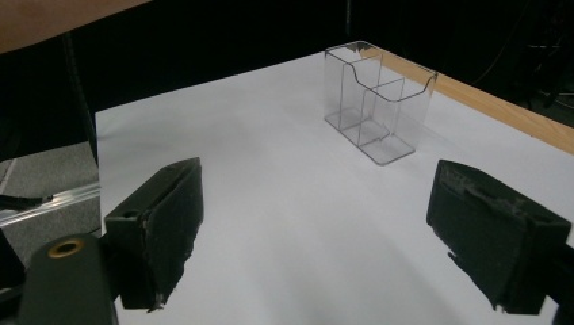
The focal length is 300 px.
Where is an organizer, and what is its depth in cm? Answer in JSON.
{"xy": [378, 102], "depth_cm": 30.7}
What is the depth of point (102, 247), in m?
0.061
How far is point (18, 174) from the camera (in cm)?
138.9
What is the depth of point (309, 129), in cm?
41.5
